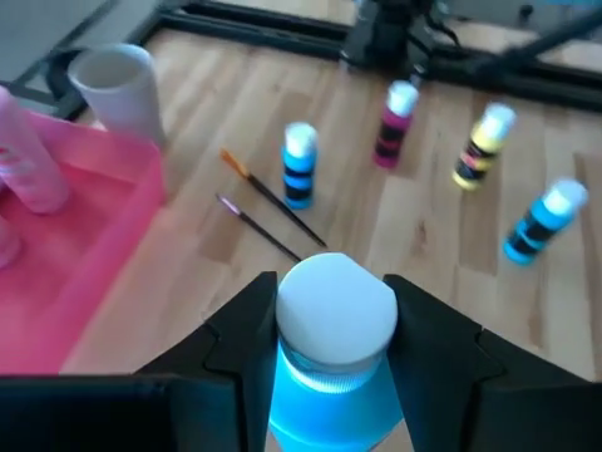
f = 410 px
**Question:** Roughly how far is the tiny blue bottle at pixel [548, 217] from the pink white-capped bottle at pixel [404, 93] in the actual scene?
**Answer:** 18.6 centimetres

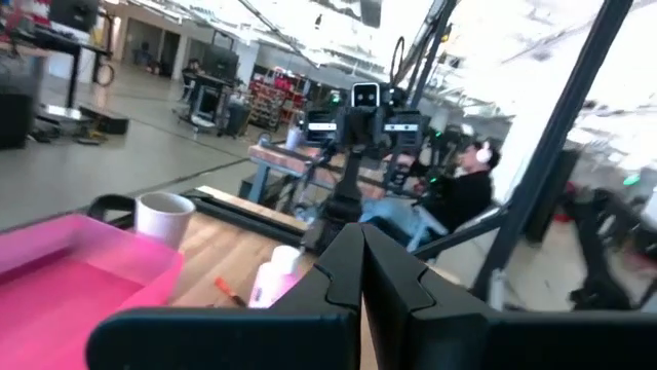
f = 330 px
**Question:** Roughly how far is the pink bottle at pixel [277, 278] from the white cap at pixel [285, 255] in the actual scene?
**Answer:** 2.6 centimetres

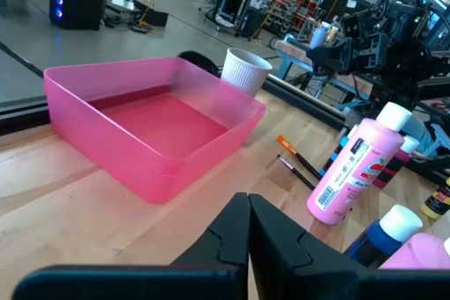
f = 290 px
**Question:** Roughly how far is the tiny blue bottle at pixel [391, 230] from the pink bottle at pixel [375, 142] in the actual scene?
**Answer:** 10.1 centimetres

